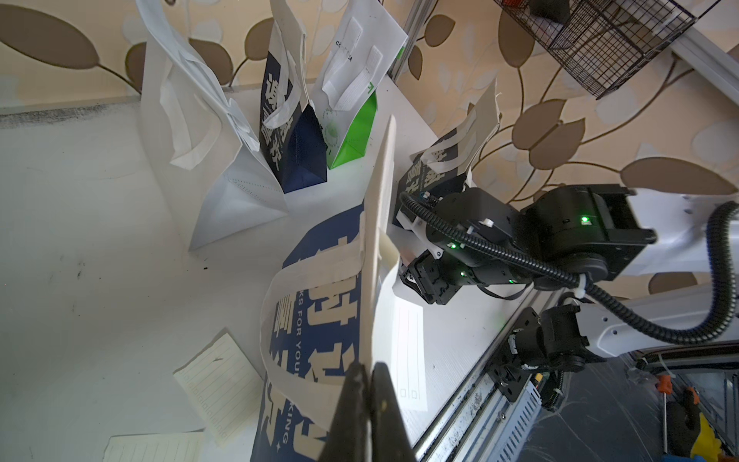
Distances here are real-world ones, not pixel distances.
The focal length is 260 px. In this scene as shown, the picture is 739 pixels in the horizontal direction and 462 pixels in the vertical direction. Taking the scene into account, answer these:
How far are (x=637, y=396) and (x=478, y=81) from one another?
0.79m

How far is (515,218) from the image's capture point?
24.3cm

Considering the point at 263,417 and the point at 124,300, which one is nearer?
the point at 263,417

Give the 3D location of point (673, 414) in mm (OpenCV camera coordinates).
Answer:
(668, 377, 563)

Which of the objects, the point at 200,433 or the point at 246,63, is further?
the point at 246,63

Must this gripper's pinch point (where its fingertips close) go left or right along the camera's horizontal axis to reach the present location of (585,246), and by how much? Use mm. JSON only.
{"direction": "right", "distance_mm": 175}

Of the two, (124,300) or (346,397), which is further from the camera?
(124,300)

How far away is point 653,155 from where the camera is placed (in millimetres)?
506

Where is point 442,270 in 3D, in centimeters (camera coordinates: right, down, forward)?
(11.0, 5.6, 38.4)

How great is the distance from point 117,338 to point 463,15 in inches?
35.93

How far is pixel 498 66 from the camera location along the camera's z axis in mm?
647

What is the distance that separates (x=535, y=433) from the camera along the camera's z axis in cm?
44.2

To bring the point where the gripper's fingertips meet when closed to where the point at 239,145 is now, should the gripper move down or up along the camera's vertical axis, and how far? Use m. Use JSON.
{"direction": "up", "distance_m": 0.132}

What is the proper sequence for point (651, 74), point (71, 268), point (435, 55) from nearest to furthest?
point (71, 268)
point (651, 74)
point (435, 55)

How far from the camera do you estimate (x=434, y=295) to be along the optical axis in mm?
396

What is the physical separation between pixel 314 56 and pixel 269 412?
0.71m

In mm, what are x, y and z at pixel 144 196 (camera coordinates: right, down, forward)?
(-341, -49, 392)

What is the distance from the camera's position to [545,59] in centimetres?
57.5

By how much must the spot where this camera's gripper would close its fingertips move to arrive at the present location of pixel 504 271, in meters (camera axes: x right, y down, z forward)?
(0.132, -0.013, 0.155)

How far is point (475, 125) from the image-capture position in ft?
1.33

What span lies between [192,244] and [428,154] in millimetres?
417

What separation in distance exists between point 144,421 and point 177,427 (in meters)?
0.03

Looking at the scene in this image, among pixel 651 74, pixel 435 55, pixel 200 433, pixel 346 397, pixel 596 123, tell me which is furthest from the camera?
pixel 435 55

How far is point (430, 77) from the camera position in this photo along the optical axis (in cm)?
78.8

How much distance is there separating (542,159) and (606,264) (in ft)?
1.73

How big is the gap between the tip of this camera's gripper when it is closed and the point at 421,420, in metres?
0.38

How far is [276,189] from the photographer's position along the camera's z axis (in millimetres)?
382
